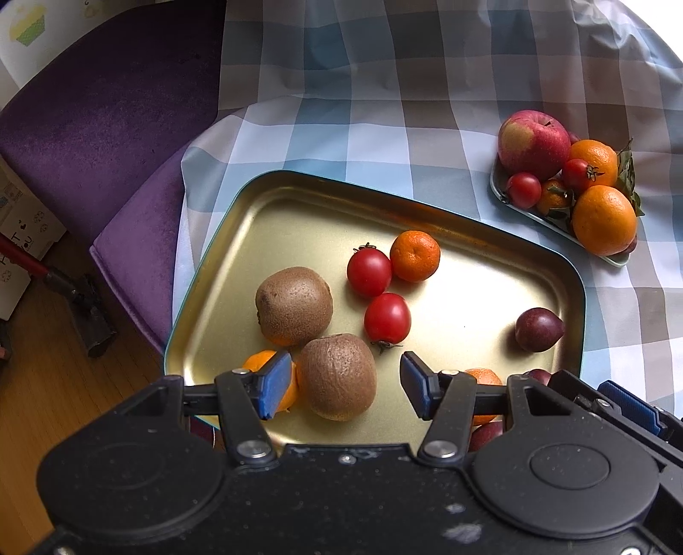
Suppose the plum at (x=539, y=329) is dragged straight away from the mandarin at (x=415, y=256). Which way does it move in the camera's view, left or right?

Right

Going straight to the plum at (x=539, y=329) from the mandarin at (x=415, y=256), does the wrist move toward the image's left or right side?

Right

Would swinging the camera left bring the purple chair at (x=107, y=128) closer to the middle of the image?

Yes

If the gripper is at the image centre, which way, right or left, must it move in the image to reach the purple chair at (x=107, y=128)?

Left

